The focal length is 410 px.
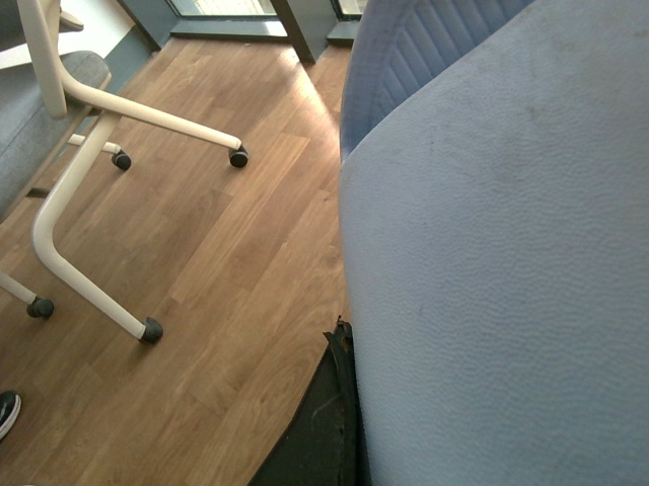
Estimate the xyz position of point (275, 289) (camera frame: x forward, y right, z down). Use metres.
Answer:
(0.810, -0.097, 0.080)

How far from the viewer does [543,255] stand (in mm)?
64

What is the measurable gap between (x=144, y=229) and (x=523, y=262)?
1109 mm

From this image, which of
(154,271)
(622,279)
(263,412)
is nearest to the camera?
(622,279)

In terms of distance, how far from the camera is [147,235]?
1035mm

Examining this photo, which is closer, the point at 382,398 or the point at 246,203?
the point at 382,398

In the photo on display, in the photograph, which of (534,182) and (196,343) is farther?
(196,343)

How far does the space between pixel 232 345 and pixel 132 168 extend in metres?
0.746

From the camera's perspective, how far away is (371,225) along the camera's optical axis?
7.3 centimetres

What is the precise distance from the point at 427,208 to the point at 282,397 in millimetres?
674

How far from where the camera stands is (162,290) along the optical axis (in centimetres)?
91.8

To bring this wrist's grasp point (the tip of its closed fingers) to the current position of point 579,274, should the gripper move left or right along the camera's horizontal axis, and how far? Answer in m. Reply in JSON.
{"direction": "right", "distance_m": 0.030}

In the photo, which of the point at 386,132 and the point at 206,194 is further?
the point at 206,194

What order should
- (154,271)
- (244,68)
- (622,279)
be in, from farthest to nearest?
1. (244,68)
2. (154,271)
3. (622,279)

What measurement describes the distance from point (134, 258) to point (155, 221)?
0.113 m

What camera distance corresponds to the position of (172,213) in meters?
1.046

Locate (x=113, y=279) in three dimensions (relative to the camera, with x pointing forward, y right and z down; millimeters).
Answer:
(993, -521, 77)

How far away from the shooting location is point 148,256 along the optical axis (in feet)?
3.256

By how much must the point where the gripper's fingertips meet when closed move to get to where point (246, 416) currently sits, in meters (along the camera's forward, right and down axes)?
(0.589, -0.141, 0.266)

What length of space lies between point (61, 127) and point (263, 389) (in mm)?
528

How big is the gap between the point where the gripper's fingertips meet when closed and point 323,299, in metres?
0.659

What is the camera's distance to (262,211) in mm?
939

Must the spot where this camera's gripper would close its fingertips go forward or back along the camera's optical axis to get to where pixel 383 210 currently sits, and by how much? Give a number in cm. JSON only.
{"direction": "back", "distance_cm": 3.0}

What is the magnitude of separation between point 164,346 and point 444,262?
0.870 metres

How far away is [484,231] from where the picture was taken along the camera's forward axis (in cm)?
6.4

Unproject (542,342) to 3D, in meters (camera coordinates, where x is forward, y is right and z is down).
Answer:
(0.061, 0.033, 0.014)

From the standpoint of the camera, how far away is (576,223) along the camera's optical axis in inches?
2.48
